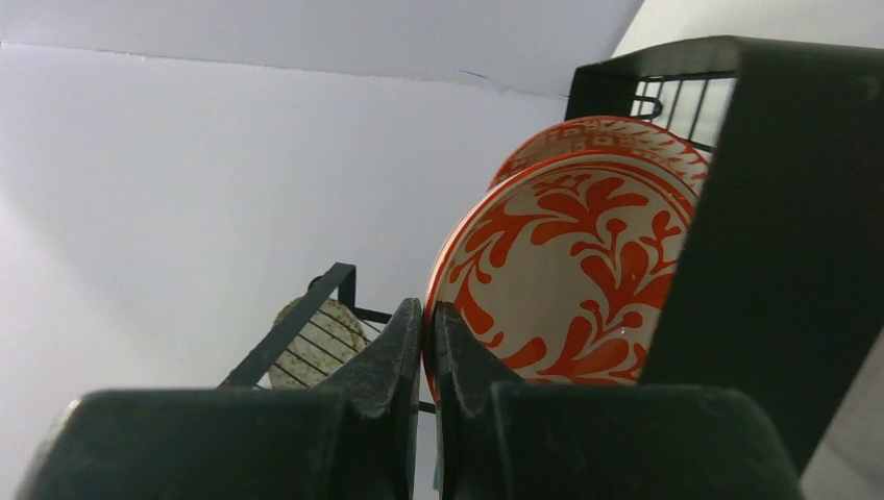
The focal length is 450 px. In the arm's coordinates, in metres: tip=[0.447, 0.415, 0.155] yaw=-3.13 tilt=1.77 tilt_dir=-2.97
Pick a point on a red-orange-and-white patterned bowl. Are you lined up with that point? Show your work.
Red-orange-and-white patterned bowl: at (564, 261)
Going straight down, the gripper lands at: (864, 387)
Offset right in the image ≈ 0.028 m, after correcting for the viewing angle (in raw pixels, the point is left of the landing spot)
Offset up in the image ≈ 0.005 m
Image right, in the arm's axes = (cos(yaw), sin(yaw)) = (cos(-3.13), sin(-3.13)) = (-1.000, -0.012)
Image up, in the arm's axes = (-sin(yaw), cos(yaw)) = (0.012, -1.000)
Move = offset right × image right + offset up × image up = 0.028 × (-1.000, -0.012) + 0.005 × (0.012, -1.000) = (-0.028, -0.005) m
Target = tip + move = (0.447, 0.415) + (-0.028, -0.005) = (0.419, 0.410) m
Length of the move = √((-0.028)² + (-0.005)²) = 0.028 m
Lined up (within 0.02 m)? 0.028 ≥ 0.02, so no
